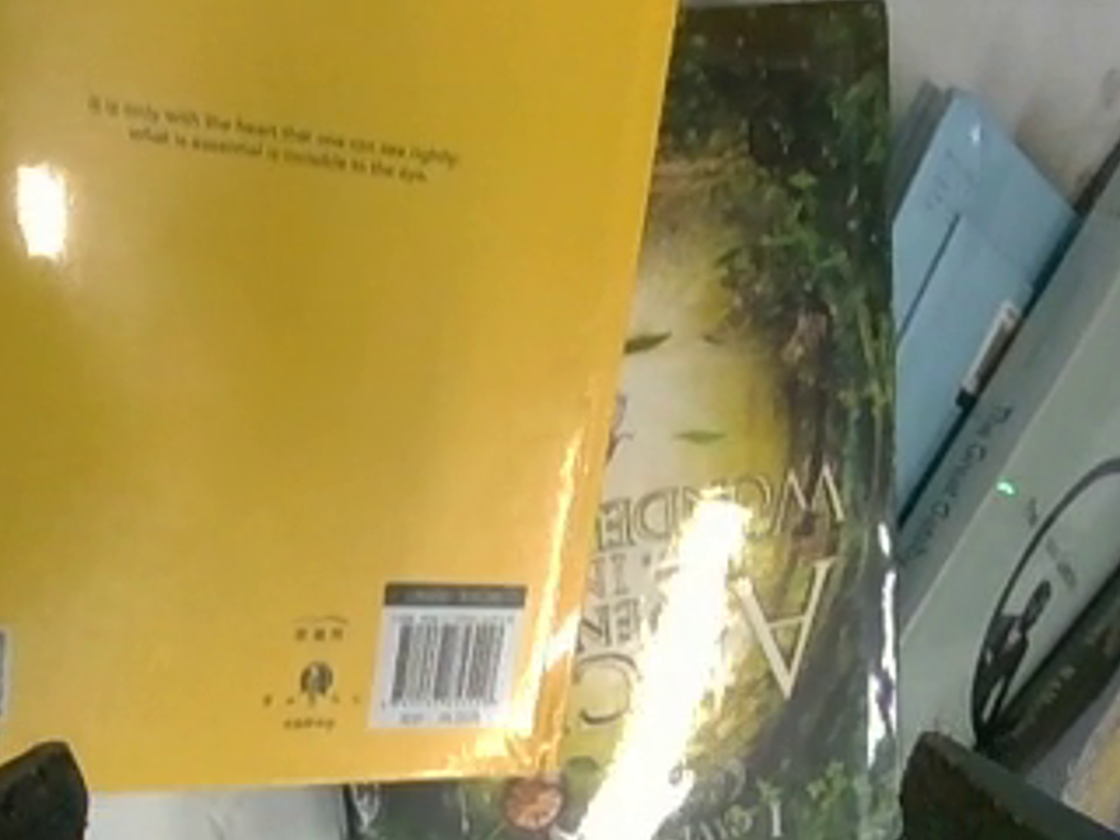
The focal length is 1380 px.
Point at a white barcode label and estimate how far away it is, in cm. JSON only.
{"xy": [449, 631], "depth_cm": 29.5}
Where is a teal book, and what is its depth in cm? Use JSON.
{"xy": [729, 750], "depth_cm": 34.7}
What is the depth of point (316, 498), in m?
0.274
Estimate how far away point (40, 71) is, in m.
0.234
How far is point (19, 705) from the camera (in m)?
0.263
